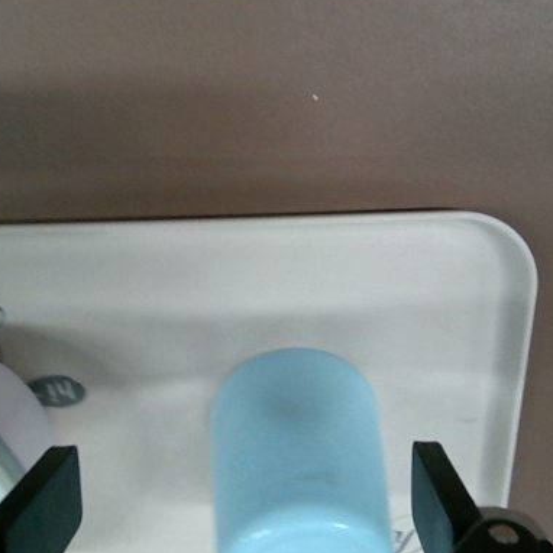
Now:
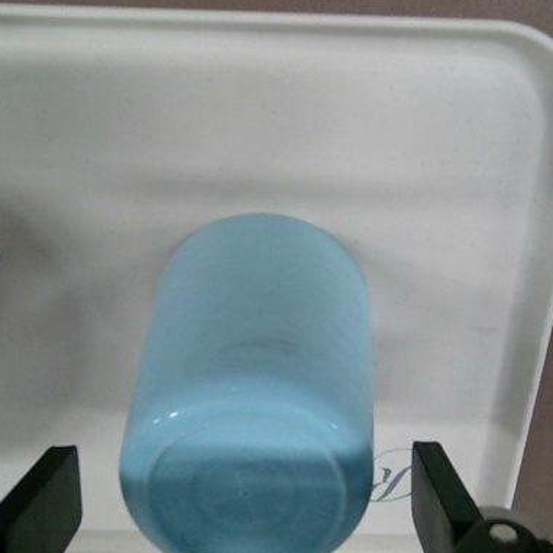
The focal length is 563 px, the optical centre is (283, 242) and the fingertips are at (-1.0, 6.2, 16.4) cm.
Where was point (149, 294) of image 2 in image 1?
[206, 412]
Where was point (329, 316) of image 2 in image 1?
[353, 441]
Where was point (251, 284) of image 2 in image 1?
[294, 420]
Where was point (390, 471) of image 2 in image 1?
[401, 532]
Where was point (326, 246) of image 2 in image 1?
[342, 372]
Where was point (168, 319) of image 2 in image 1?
[236, 450]
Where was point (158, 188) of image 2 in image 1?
[209, 335]
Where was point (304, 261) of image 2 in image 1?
[329, 392]
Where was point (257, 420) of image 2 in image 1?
[316, 536]
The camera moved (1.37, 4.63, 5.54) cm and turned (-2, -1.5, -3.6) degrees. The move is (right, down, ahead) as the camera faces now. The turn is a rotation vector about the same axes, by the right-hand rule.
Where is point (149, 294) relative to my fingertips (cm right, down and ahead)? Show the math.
In image 1: (206, 412)
Lens distortion: small
Corrected for the turn = (206, 412) rotated by (2, 1.5, 3.6) degrees = (212, 386)
Shift in y = 386 − 294 = 92 px
Pixels from centre = 386 − 242 = 144 px
Depth = (focal length × move down − pixels from centre × move ahead) ÷ shift = (563 × 4.63 − 144 × 5.54) ÷ 92 = (2606.69 − 797.76) ÷ 92 = 1808.93 ÷ 92 = 19.7 cm
Right of the camera = (x − centre x) × depth ÷ focal length = (149 − 283) × 19.7 ÷ 563 = -4.7 cm
Down from the camera = (y − centre y) × depth ÷ focal length = (294 − 242) × 19.7 ÷ 563 = 1.8 cm
From the fingertips = (right, down, depth) − fingertips = (-4.7, 1.8, 19.7) − (-1.0, 6.2, 16.4) = (-3.7, -4.4, 3.3) cm
Between the fingers? no
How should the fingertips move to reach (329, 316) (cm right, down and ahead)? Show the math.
In image 1: (353, 441)
Lens distortion: small
Corrected for the turn = (353, 441) rotated by (2, 1.5, 3.6) degrees = (355, 424)
Shift in y = 424 − 316 = 108 px
Pixels from centre = 424 − 242 = 182 px
Depth = (focal length × move down − pixels from centre × move ahead) ÷ shift = (563 × 4.63 − 182 × 5.54) ÷ 108 = (2606.69 − 1008.28) ÷ 108 = 1598.41 ÷ 108 = 14.8 cm
Right of the camera = (x − centre x) × depth ÷ focal length = (329 − 283) × 14.8 ÷ 563 = 1.2 cm
Down from the camera = (y − centre y) × depth ÷ focal length = (316 − 242) × 14.8 ÷ 563 = 1.9 cm
From the fingertips = (right, down, depth) − fingertips = (1.2, 1.9, 14.8) − (-1.0, 6.2, 16.4) = (2.2, -4.3, -1.6) cm
Between the fingers? no
